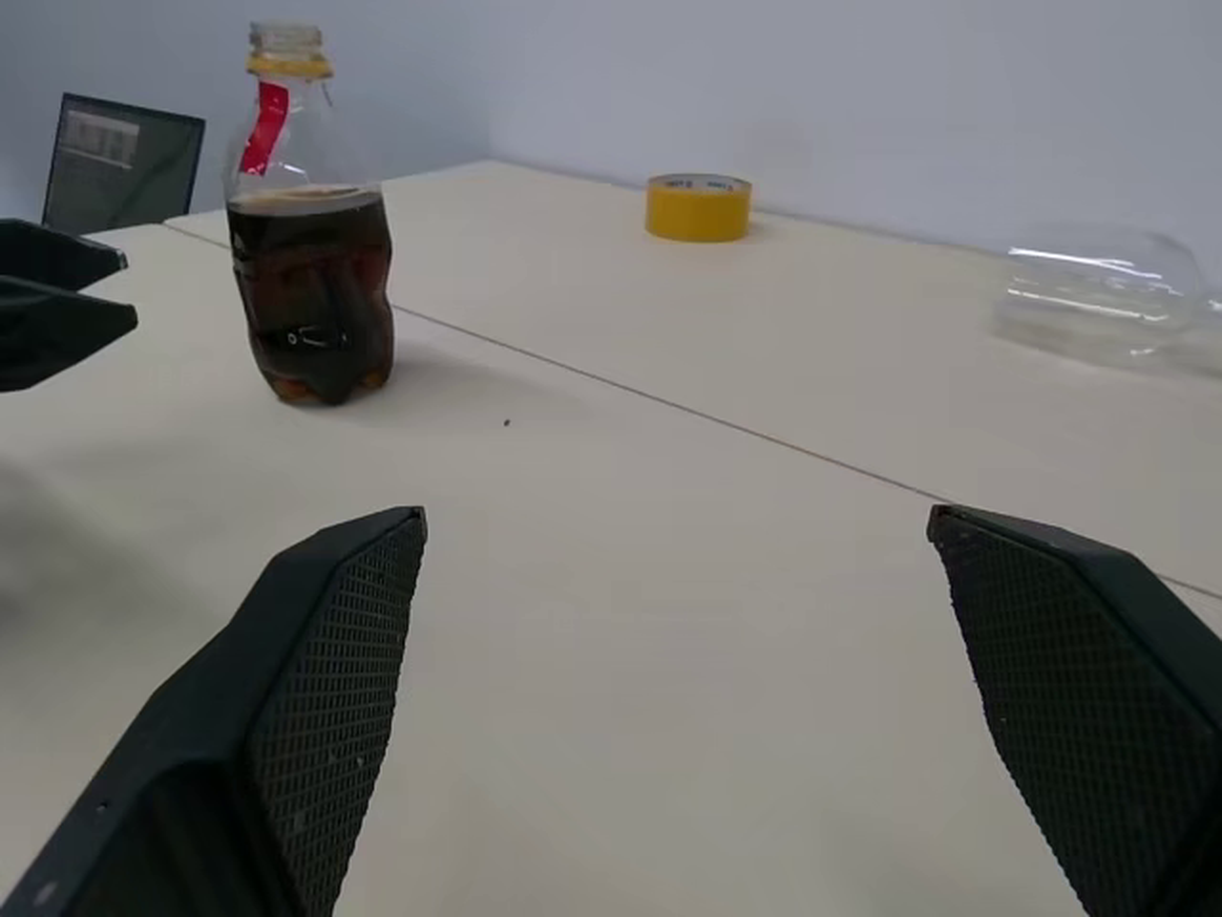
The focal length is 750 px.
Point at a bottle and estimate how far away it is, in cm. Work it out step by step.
Position in the image: (308, 214)
Edge pixels: (230, 221), (383, 203)
Size in the image = √((383 − 230)² + (221 − 203)²) = 154 px
Physical size ≈ 6.6 cm
Depth = focal length × physical size ÷ size in the image = 750 × 6.6 ÷ 154 = 32.1 cm
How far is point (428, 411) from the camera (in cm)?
35.0
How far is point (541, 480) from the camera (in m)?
0.30
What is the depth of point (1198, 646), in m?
0.06
